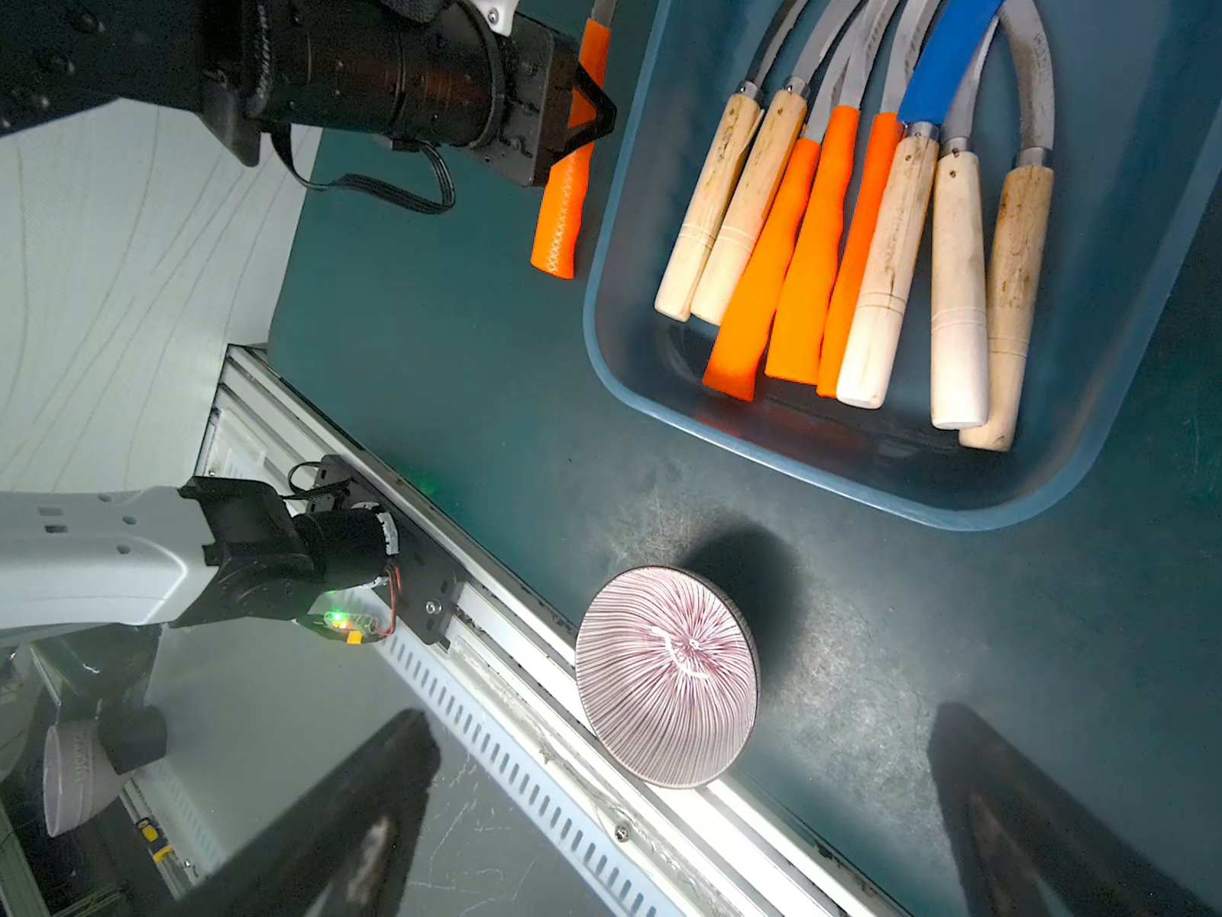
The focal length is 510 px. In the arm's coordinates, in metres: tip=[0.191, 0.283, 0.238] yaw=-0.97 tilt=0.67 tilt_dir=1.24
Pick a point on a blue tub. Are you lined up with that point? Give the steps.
Blue tub: pixel (1155, 62)
Spot straight below the gripper: (836, 566)
Error right in the picture ≈ 0.148 m
Error up in the picture ≈ 0.231 m
Picture right, in the arm's axes = (cos(yaw), sin(yaw)) = (cos(-0.97), sin(-0.97)) = (0.565, -0.825)
Picture up, in the arm's axes = (-sin(yaw), cos(yaw)) = (0.825, 0.565)
Move = error right × picture right + error up × picture up = 0.148 × (0.565, -0.825) + 0.231 × (0.825, 0.565) = (0.274, 0.008) m
Target = tip + move = (0.191, 0.283) + (0.274, 0.008) = (0.465, 0.291) m
Length of the move = √(0.274² + 0.008²) = 0.274 m
Lined up (within 0.02 m)? 0.274 ≥ 0.02, so no
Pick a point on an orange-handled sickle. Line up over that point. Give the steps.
Orange-handled sickle: pixel (743, 335)
Spot straight below the gripper: (836, 566)
Error right in the picture ≈ -0.046 m
Error up in the picture ≈ 0.125 m
Picture right, in the arm's axes = (cos(yaw), sin(yaw)) = (cos(-0.97), sin(-0.97)) = (0.565, -0.825)
Picture up, in the arm's axes = (-sin(yaw), cos(yaw)) = (0.825, 0.565)
Move = error right × picture right + error up × picture up = -0.046 × (0.565, -0.825) + 0.125 × (0.825, 0.565) = (0.077, 0.109) m
Target = tip + move = (0.191, 0.283) + (0.077, 0.109) = (0.268, 0.392) m
Length of the move = √(0.077² + 0.109²) = 0.133 m
Lined up before moving (within 0.02 m)? 0.133 ≥ 0.02, so no
